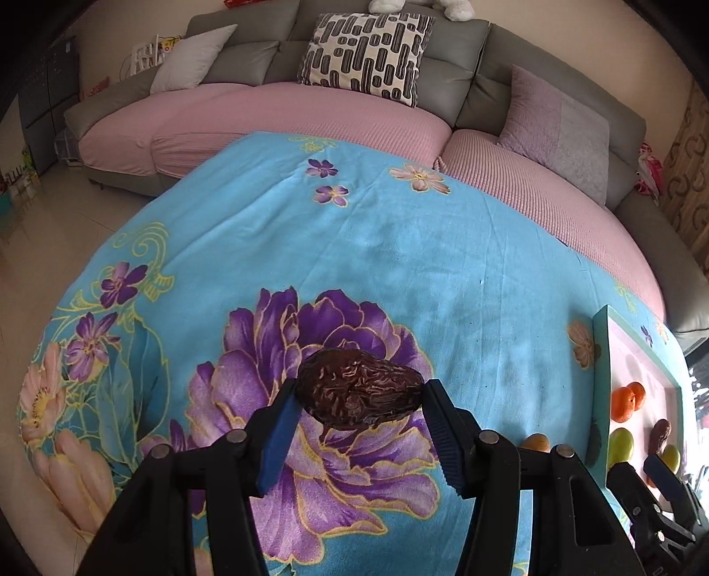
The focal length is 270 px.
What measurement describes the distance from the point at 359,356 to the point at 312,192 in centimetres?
23.2

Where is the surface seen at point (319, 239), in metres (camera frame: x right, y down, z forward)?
(-0.037, -0.067, 0.242)

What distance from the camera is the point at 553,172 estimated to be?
1.821 ft

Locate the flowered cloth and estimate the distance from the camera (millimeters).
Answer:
(399, 266), 243 millimeters

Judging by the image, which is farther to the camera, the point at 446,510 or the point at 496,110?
the point at 496,110

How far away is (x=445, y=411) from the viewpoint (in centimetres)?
9.0

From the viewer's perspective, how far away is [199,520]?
105mm

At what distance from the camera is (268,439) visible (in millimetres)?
76

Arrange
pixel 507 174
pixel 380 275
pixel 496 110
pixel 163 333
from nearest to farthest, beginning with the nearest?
pixel 163 333 → pixel 380 275 → pixel 507 174 → pixel 496 110

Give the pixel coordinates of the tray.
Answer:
[599, 399]

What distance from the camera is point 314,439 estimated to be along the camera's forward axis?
5.92 inches

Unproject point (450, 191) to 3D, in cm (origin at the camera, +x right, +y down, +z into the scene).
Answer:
(12.7, -16.8, 33.7)

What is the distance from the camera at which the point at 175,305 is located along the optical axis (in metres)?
0.17

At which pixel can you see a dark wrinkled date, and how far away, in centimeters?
[358,389], 10.3 centimeters

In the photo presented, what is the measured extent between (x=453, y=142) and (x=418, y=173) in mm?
386

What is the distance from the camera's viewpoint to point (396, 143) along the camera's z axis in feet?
1.46

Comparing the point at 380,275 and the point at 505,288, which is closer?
the point at 380,275

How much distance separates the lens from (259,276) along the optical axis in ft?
0.67

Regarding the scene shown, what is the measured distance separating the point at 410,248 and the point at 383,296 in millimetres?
70

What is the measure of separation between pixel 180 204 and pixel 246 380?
214 millimetres
